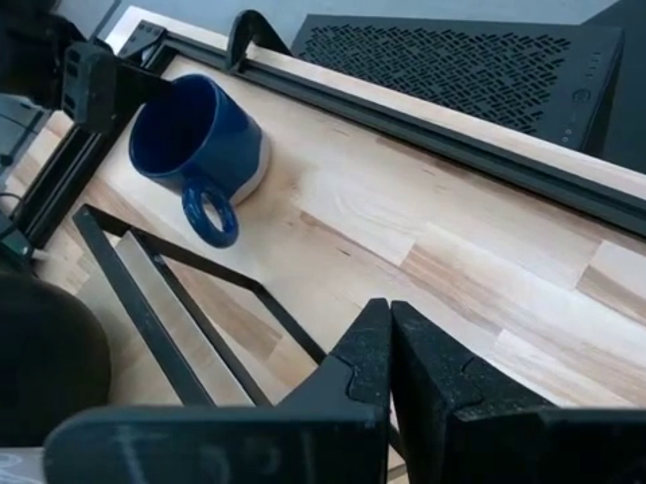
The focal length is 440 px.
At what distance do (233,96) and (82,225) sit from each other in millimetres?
311

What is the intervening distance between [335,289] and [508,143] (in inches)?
7.17

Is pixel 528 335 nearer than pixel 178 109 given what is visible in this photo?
Yes

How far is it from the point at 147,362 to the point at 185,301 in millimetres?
38

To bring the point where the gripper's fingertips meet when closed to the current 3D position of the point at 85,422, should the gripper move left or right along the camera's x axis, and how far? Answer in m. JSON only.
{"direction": "left", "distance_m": 0.036}

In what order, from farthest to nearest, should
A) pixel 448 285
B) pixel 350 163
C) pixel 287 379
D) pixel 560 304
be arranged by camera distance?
1. pixel 350 163
2. pixel 287 379
3. pixel 448 285
4. pixel 560 304

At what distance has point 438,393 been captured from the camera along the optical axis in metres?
0.061

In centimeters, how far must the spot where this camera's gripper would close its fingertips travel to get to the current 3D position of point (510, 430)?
6.8

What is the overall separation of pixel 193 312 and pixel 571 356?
0.237 metres

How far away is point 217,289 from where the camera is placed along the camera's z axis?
426 mm

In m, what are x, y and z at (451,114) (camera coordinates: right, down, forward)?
(0.110, -0.109, 0.367)

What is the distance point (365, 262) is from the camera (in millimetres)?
365

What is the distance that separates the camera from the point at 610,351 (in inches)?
10.42

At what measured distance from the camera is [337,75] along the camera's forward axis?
442 mm

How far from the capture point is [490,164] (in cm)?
33.0

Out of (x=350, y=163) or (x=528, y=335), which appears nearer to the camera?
(x=528, y=335)

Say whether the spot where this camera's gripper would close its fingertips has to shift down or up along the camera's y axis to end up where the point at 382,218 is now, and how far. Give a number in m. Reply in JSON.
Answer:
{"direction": "up", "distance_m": 0.039}

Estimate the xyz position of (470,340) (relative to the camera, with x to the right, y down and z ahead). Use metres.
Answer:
(0.106, 0.071, 0.305)

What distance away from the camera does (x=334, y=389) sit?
62mm

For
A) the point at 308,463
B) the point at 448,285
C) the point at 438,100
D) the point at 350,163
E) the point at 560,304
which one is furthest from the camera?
the point at 438,100

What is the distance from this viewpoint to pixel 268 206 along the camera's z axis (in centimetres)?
43.3

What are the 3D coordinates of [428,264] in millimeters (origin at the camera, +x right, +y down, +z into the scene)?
(84, 17, 339)

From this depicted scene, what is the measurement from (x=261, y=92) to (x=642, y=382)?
1.433 feet

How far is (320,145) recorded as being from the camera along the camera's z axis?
428 millimetres

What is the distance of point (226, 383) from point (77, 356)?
0.076 meters

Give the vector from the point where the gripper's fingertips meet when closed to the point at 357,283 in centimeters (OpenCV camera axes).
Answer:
(1.2, 1.5, 25.4)

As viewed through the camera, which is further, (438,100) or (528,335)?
(438,100)
